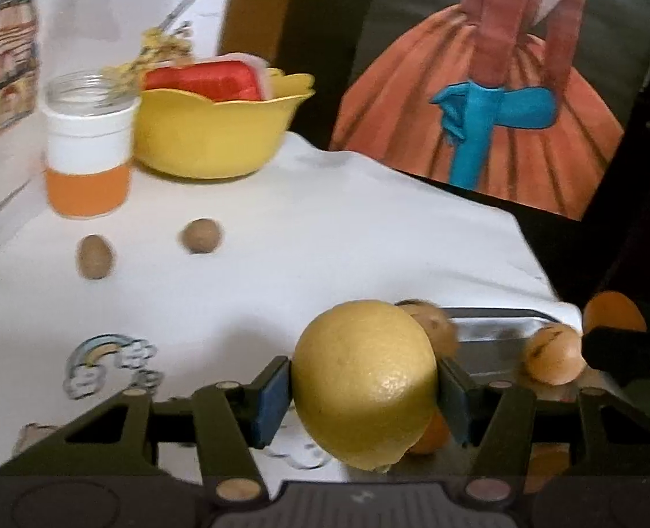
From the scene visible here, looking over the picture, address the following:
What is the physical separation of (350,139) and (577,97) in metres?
0.47

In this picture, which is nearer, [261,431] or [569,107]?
[261,431]

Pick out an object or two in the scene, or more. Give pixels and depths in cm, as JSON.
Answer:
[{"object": "yellow bowl", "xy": [213, 135], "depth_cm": 35.3}, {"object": "metal tray", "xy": [492, 342], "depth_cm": 29.8}, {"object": "orange dress", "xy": [519, 160], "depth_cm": 78.7}, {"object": "large yellow lemon", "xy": [367, 382], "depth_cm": 12.9}, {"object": "white-and-orange jar", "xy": [87, 152], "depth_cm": 28.2}]

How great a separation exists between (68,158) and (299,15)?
429 millimetres

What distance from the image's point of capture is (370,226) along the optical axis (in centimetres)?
41.3

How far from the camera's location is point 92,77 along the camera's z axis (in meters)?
0.30

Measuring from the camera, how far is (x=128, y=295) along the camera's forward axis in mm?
262

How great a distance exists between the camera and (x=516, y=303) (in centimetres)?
34.3

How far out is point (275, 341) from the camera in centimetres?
26.1

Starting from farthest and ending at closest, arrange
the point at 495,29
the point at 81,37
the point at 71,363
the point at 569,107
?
the point at 569,107 → the point at 495,29 → the point at 81,37 → the point at 71,363

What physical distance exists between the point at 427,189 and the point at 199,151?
0.30m

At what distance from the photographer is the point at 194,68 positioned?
36.9cm

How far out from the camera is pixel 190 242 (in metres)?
0.31

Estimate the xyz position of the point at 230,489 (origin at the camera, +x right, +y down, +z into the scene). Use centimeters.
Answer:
(-1.6, 3.6, 6.0)

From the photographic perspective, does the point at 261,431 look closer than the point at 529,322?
Yes

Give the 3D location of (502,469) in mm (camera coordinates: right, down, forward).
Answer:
(30, 36, 63)

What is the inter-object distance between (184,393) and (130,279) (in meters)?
0.10

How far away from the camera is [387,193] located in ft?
1.61
